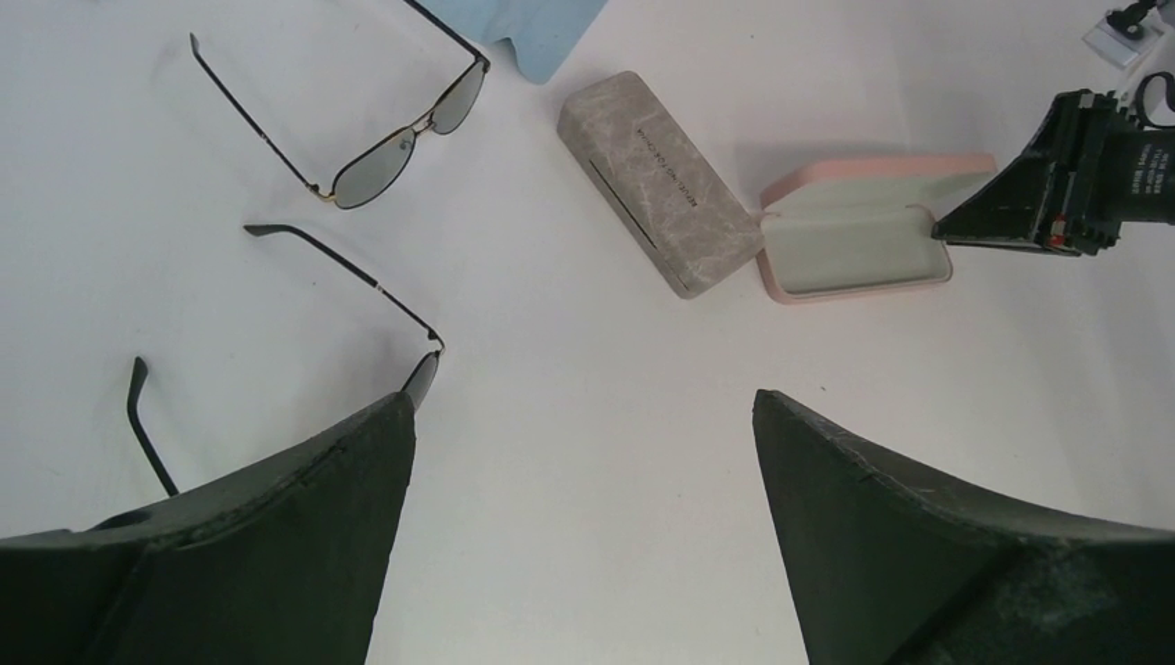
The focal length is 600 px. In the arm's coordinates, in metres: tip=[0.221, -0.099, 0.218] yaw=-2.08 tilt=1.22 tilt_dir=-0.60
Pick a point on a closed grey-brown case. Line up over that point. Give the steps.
Closed grey-brown case: at (658, 180)
Spot straight below the gripper: (500, 483)
Offset right in the picture ≈ 0.093 m
Offset up in the picture ≈ 0.195 m
Picture right, in the arm's axes = (cos(yaw), sin(yaw)) = (cos(-2.08), sin(-2.08)) = (-0.487, -0.873)
Picture up, in the arm's axes = (-sin(yaw), cos(yaw)) = (0.873, -0.487)
Move = offset right × picture right + offset up × picture up = 0.093 × (-0.487, -0.873) + 0.195 × (0.873, -0.487) = (0.125, -0.176) m
Target = tip + move = (0.221, -0.099) + (0.125, -0.176) = (0.346, -0.275) m
Length of the move = √(0.125² + (-0.176)²) = 0.216 m
Lined up before moving (within 0.02 m)? 0.216 ≥ 0.02, so no
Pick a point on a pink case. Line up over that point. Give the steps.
Pink case: at (859, 243)
Spot straight below the gripper: (500, 483)
Offset right in the picture ≈ 0.270 m
Offset up in the picture ≈ 0.186 m
Picture right, in the arm's axes = (cos(yaw), sin(yaw)) = (cos(-2.08), sin(-2.08)) = (-0.487, -0.873)
Picture up, in the arm's axes = (-sin(yaw), cos(yaw)) = (0.873, -0.487)
Move = offset right × picture right + offset up × picture up = 0.270 × (-0.487, -0.873) + 0.186 × (0.873, -0.487) = (0.031, -0.326) m
Target = tip + move = (0.221, -0.099) + (0.031, -0.326) = (0.252, -0.425) m
Length of the move = √(0.031² + (-0.326)²) = 0.327 m
Lined up before moving (within 0.02 m)? 0.327 ≥ 0.02, so no
